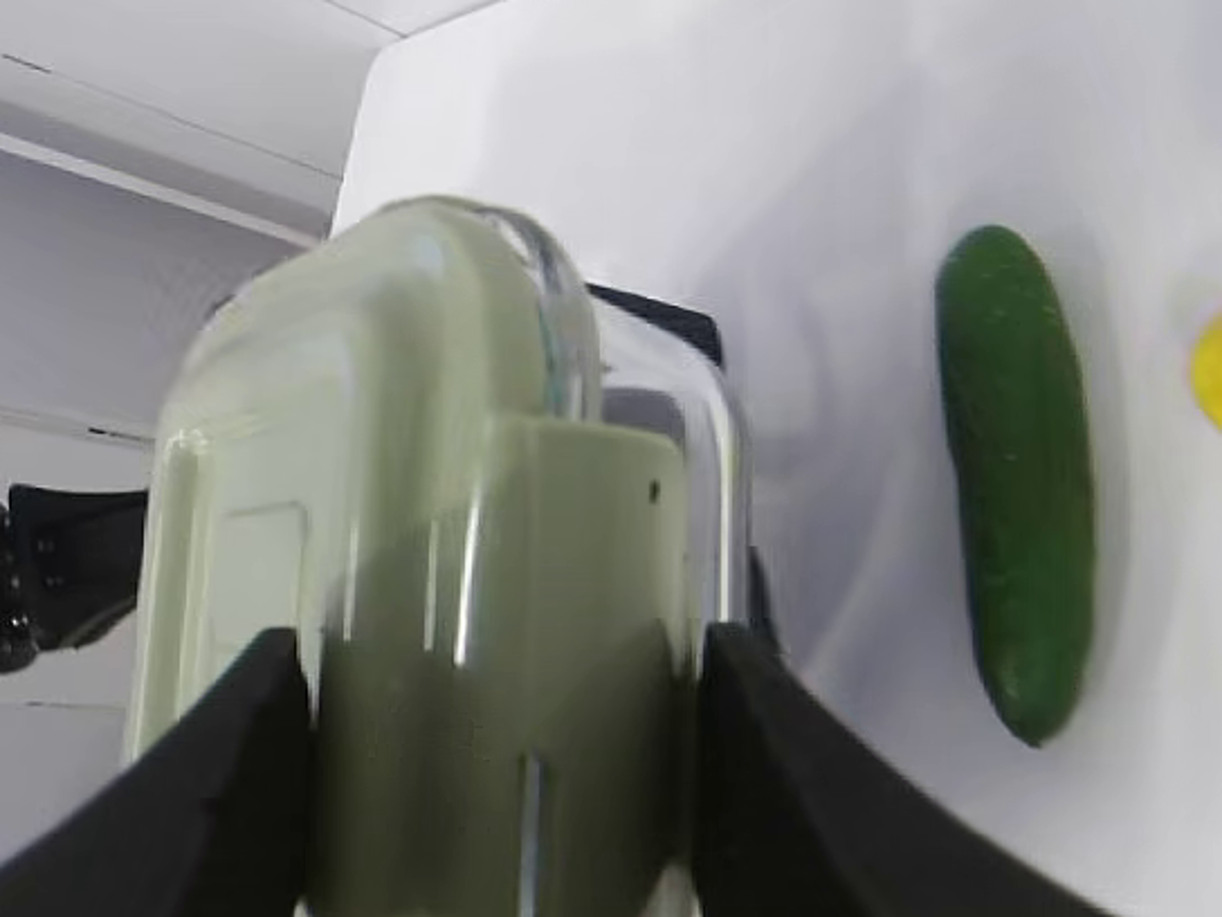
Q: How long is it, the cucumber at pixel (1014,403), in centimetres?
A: 17.4 centimeters
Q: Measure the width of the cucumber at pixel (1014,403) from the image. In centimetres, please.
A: 4.2 centimeters
